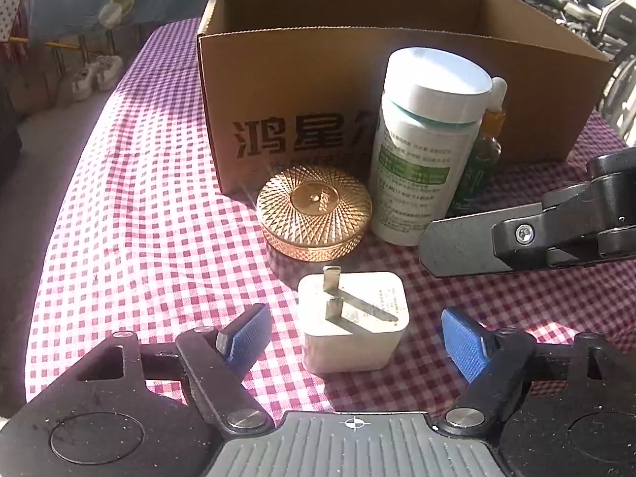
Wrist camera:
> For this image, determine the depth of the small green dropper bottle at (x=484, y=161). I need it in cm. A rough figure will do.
The depth is 20 centimeters.
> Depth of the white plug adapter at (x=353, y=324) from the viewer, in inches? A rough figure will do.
Roughly 5 inches.
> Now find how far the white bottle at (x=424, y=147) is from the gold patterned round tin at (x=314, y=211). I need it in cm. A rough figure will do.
About 6 centimeters.
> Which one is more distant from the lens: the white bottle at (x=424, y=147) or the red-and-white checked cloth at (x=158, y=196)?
The red-and-white checked cloth lies farther out.
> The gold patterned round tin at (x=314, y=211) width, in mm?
That'd be about 53 millimeters.
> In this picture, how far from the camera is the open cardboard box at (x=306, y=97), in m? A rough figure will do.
0.19 meters.
